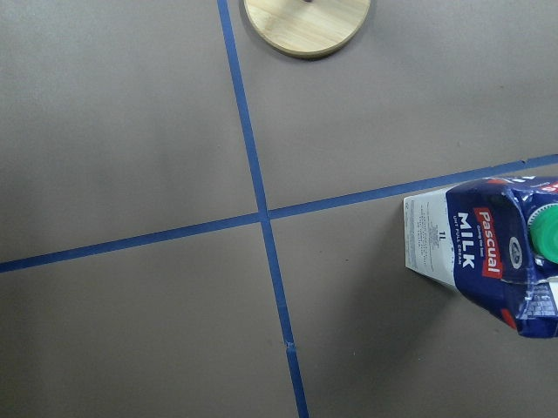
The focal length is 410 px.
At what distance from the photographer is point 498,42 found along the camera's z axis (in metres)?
0.399

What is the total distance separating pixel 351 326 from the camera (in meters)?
0.403

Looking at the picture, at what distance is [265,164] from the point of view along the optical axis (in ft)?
1.330

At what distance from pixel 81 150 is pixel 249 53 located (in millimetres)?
196

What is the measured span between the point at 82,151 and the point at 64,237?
0.293ft

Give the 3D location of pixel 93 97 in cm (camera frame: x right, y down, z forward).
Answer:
(-18.7, -11.6, 40.9)

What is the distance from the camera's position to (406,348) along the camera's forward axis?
0.401m

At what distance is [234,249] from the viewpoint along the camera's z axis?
0.406m

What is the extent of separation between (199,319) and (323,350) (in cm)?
12.8

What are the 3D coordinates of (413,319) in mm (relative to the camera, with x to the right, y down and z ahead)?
(133, 107, 401)

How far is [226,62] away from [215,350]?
0.948 feet

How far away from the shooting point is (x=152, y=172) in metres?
0.408

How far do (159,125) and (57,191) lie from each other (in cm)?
12.3

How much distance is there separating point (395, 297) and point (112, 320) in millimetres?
284

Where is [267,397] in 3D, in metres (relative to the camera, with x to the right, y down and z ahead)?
(-0.012, 0.186, 0.404)

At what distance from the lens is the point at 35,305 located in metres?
0.410

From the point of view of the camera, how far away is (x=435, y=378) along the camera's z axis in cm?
40.0

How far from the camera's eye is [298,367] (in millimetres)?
404
